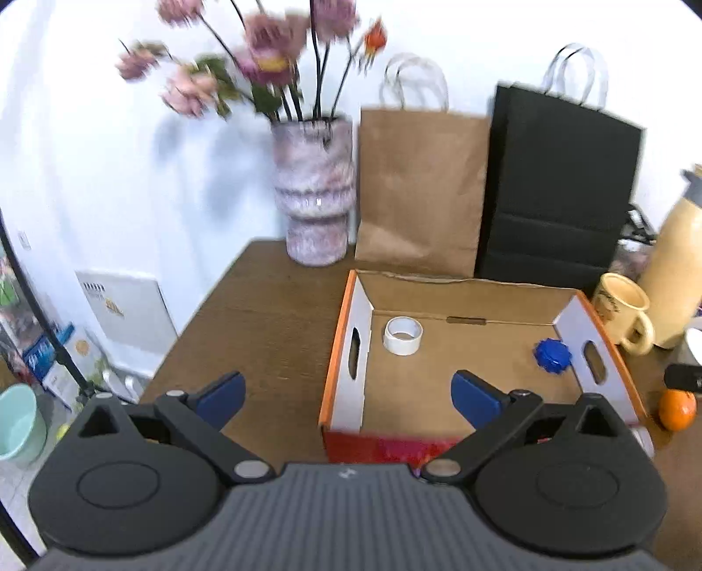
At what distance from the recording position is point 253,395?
340 mm

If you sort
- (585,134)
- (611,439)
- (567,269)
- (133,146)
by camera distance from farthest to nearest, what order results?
(133,146)
(567,269)
(585,134)
(611,439)

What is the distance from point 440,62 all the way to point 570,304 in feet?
1.386

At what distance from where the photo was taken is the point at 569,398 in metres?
0.320

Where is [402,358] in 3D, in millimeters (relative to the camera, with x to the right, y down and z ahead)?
(65, 79, 386)

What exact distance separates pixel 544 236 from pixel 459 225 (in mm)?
144

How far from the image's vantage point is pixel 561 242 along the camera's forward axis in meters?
0.450

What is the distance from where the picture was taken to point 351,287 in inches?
15.03

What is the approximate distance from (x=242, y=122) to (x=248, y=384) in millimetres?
466

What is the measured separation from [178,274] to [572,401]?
2.859ft

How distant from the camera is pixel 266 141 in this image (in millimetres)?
549

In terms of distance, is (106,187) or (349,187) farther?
(106,187)

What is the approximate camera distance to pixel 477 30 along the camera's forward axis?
369 millimetres

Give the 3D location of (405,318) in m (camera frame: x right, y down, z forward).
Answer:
(0.071, 0.033, 0.404)

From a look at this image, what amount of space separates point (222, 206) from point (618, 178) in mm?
749

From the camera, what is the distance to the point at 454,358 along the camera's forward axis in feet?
1.262

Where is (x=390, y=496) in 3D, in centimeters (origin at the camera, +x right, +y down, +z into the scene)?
(0.8, 3.7, 5.1)

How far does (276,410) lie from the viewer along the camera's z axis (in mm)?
327

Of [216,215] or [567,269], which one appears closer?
[567,269]

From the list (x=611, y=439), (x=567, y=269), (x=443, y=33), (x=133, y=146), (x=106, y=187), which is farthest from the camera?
(x=106, y=187)

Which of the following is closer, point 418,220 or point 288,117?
point 288,117

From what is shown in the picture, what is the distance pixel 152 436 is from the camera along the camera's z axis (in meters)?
0.080

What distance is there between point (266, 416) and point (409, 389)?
15.8 centimetres
